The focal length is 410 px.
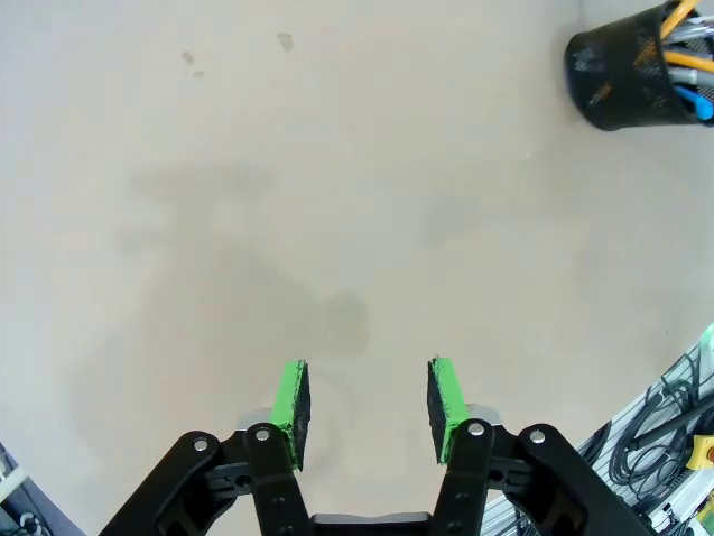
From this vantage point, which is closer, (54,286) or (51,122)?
(51,122)

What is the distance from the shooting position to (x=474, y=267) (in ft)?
0.85

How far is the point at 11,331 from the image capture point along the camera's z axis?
0.21 meters

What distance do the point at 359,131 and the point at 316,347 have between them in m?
0.14

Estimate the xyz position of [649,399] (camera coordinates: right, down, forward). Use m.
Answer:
(0.495, 0.221, 0.535)

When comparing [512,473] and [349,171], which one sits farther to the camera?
[349,171]

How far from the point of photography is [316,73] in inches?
8.59

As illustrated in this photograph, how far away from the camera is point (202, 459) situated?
0.09 meters

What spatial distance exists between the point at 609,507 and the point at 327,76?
237mm

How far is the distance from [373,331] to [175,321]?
12.6 centimetres

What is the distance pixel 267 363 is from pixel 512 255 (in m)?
0.18

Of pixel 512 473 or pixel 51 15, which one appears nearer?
pixel 512 473

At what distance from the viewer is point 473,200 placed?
0.823 feet

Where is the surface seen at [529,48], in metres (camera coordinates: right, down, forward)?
(0.119, -0.152, 0.235)

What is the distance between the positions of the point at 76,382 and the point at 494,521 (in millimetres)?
596

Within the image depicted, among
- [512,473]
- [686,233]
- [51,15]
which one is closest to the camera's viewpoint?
[512,473]

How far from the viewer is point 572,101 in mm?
248

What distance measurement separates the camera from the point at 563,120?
0.25 meters

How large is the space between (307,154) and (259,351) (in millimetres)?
125

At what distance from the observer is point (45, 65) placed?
0.18 m

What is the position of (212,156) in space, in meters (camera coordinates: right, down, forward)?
(-0.083, -0.064, 0.218)

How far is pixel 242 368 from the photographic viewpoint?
249mm

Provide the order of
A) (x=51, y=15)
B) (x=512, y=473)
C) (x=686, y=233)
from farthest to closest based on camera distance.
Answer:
(x=686, y=233) > (x=51, y=15) > (x=512, y=473)
